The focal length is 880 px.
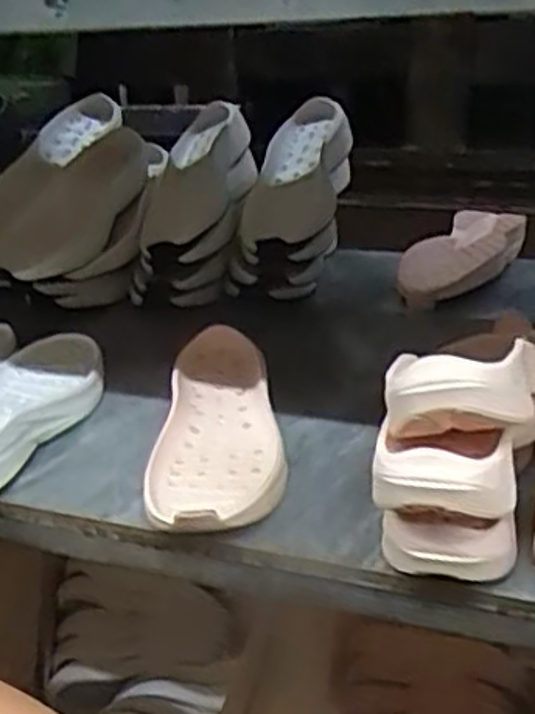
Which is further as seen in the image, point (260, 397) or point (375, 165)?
point (375, 165)

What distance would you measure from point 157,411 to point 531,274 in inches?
22.69

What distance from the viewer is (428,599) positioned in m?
0.595

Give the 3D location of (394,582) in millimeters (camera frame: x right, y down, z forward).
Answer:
(84, 150, 601)

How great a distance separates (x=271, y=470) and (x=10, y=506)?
209 mm

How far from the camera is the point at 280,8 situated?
464 millimetres

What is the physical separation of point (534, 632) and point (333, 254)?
71.1 cm

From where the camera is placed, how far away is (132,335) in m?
1.031

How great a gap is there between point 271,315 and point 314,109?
12.27 inches

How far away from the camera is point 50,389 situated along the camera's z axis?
0.824m

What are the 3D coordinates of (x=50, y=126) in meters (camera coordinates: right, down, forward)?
(-0.312, -0.331, 1.239)

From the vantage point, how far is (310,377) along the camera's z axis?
1.017 m

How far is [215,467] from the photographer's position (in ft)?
2.267

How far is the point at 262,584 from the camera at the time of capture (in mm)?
635

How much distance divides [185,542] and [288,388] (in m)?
0.405

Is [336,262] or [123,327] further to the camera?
[336,262]

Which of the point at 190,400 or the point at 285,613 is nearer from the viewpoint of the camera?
the point at 190,400

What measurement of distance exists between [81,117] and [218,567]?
31.95 inches

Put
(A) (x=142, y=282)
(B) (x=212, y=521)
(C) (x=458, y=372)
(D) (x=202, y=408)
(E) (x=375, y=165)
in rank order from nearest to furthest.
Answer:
(C) (x=458, y=372) → (B) (x=212, y=521) → (D) (x=202, y=408) → (A) (x=142, y=282) → (E) (x=375, y=165)

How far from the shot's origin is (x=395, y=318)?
1.016m

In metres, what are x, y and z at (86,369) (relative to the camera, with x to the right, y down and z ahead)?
(-0.175, 0.012, 0.843)

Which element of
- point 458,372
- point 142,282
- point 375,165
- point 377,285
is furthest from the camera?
point 375,165

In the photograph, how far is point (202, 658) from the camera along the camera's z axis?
1.439 meters
